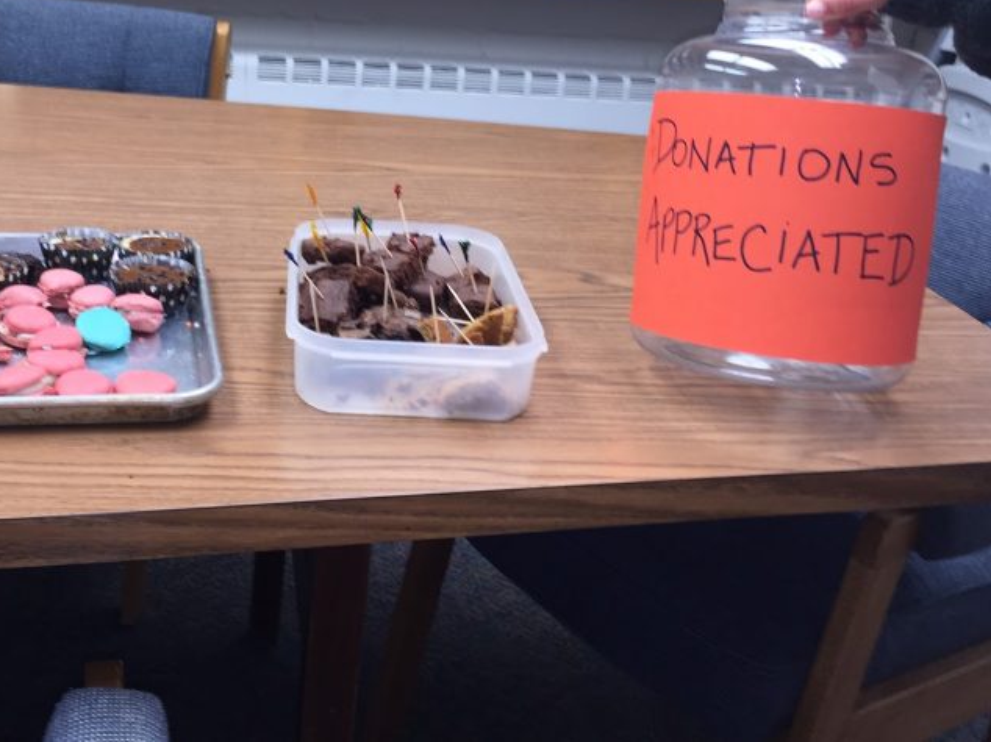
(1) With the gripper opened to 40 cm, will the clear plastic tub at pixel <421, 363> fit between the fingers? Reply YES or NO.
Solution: YES.
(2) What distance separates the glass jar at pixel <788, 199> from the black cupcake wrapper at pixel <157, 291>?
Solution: Straight line: 46 cm.
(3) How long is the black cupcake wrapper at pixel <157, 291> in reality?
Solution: Roughly 6 cm at its longest.
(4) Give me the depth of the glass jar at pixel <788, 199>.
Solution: I'd estimate 108 cm.
